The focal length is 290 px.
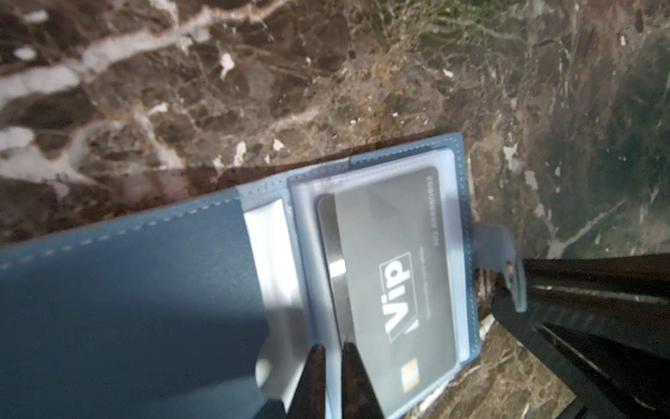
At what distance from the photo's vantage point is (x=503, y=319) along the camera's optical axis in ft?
0.41

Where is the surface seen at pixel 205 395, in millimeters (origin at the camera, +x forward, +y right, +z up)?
(82, -36, -47)

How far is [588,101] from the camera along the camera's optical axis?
0.621ft

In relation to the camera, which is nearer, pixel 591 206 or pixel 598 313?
pixel 598 313

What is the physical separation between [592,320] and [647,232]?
0.24 m

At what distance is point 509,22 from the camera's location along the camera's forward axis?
0.14 metres

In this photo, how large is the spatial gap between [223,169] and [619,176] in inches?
11.05

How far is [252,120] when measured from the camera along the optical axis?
9.0 cm

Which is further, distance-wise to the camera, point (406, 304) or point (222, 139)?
point (406, 304)

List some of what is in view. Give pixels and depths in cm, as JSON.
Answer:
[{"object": "VIP card", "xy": [400, 284], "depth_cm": 11.4}]

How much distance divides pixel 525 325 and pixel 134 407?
13.4 centimetres

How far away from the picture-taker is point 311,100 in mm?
98

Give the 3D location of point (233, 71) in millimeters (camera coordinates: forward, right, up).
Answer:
(86, -31, 39)

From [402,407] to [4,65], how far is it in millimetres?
157

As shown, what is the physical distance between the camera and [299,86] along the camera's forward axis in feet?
0.32

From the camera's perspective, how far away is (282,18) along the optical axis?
91 mm

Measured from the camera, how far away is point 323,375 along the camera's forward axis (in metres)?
0.08

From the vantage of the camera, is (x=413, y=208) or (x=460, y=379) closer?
(x=413, y=208)
